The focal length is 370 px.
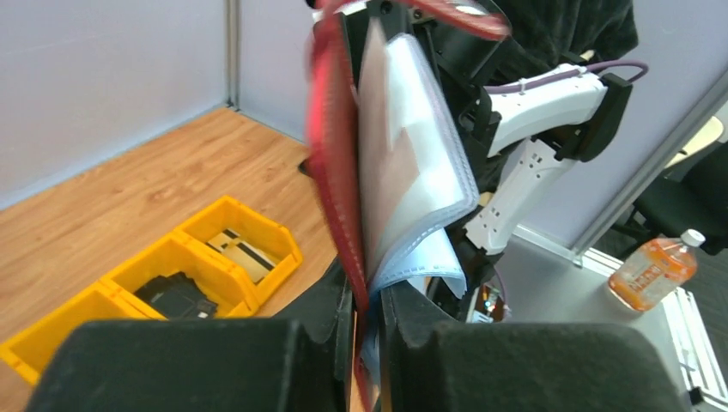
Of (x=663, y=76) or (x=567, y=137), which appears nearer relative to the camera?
(x=567, y=137)

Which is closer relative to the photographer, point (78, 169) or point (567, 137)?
point (567, 137)

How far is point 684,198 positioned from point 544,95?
237.0cm

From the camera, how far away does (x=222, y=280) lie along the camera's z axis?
567 millimetres

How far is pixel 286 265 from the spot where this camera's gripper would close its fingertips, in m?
0.512

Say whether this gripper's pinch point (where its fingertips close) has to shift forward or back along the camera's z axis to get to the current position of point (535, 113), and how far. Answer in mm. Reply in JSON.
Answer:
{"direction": "forward", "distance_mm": 247}

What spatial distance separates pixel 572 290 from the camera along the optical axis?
81.2 centimetres

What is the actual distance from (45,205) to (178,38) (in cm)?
44.4

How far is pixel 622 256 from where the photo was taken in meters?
2.284

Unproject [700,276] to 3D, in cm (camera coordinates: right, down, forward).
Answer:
(212.8, 43.2, 236.4)

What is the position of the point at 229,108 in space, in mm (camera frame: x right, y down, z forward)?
(-407, -293, 1067)

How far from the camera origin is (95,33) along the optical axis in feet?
2.182

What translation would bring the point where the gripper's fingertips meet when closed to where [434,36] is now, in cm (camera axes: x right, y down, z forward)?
(5.0, -15.1, 13.2)

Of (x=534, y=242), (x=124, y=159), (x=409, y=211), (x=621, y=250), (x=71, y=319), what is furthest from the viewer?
(x=621, y=250)

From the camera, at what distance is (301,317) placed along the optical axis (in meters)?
0.079

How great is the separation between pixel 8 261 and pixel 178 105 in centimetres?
49.5

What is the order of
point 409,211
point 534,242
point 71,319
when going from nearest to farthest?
point 409,211, point 71,319, point 534,242

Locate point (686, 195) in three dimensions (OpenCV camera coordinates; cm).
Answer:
(186.5, -8.6, 216.1)

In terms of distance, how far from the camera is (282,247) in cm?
66.2

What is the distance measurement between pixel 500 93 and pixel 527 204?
8.91 inches

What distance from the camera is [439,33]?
27.9 cm

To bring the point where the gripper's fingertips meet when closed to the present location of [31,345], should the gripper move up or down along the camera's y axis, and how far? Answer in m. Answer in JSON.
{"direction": "down", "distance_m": 0.142}

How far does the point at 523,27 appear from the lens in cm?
54.4

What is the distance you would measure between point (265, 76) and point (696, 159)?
2.544 m

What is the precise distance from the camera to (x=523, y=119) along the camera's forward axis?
0.389 meters

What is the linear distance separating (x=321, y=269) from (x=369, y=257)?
1.984ft

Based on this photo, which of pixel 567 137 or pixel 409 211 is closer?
pixel 409 211
